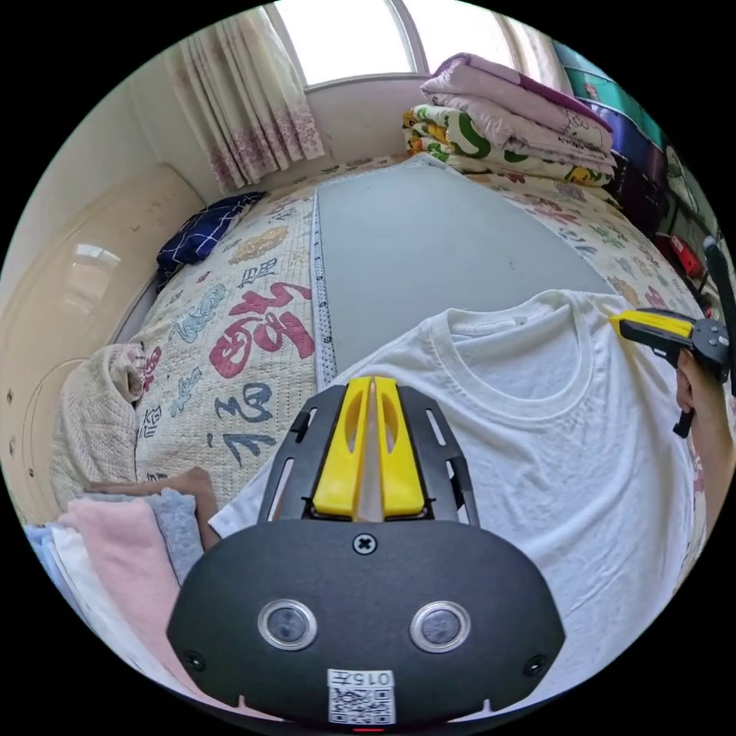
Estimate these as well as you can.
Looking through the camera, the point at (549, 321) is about 204 mm away.
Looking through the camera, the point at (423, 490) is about 66 mm away.
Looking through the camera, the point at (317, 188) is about 708 mm away.
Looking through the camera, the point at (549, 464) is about 151 mm away.
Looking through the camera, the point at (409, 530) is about 49 mm away.
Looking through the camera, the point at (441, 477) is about 69 mm away.
